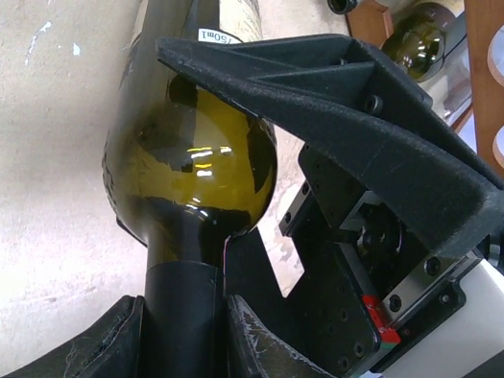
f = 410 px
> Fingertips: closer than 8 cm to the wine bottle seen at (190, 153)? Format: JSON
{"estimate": true}
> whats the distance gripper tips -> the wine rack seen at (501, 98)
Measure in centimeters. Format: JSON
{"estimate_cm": 40.1}
